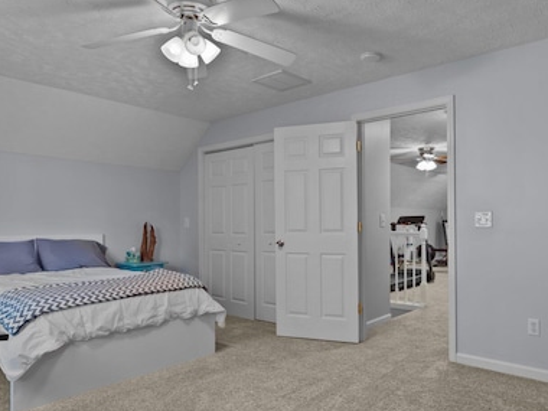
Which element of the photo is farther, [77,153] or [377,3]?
[77,153]

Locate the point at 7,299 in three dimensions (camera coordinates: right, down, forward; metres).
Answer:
(-1.72, 0.62, 2.88)

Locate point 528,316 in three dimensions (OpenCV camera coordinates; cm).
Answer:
(182, 80, 297)

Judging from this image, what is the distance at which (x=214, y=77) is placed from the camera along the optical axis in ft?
12.9

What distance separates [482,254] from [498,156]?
0.74 metres

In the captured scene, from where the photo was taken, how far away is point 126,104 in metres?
4.77

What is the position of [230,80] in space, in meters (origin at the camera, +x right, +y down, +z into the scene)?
(-0.38, -1.11, 3.98)

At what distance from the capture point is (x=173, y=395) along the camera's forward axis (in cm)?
273

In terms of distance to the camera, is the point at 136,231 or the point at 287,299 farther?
the point at 136,231

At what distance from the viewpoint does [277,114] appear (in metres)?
4.75

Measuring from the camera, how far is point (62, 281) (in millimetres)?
3496

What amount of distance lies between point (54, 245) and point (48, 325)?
6.78 ft

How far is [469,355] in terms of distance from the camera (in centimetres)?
324

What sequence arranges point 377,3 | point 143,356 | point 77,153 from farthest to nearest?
1. point 77,153
2. point 143,356
3. point 377,3

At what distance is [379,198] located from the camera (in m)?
4.69

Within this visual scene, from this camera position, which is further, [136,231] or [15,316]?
[136,231]

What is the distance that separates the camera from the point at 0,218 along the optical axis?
449 cm

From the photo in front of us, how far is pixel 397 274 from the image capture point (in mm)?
6316

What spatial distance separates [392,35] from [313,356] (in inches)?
99.1

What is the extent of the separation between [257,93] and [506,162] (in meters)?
2.35

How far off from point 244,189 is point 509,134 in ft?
9.47

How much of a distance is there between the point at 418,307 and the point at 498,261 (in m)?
2.56

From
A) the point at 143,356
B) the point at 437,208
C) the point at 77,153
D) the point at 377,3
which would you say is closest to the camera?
the point at 377,3
